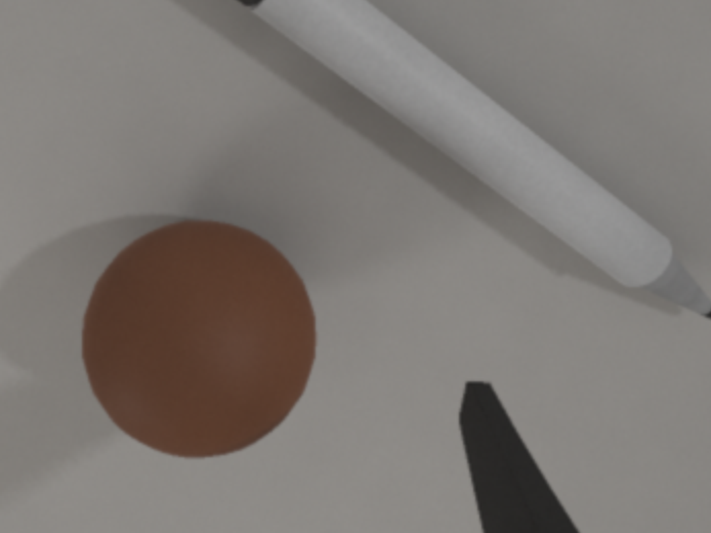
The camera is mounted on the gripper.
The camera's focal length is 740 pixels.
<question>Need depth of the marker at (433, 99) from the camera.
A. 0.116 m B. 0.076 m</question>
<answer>A.</answer>
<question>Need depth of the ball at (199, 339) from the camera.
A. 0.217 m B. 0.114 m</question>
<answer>B.</answer>
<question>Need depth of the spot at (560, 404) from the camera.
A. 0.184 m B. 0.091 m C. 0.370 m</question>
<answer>A.</answer>
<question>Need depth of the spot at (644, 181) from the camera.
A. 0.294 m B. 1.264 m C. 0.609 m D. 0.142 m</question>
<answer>D.</answer>
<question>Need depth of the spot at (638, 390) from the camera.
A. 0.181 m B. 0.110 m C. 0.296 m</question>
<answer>A.</answer>
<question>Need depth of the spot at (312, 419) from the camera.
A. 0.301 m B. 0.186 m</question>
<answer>B.</answer>
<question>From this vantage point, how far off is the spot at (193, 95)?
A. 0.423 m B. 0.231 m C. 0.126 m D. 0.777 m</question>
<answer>C.</answer>
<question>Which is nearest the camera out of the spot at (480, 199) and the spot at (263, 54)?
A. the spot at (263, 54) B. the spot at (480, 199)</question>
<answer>A.</answer>
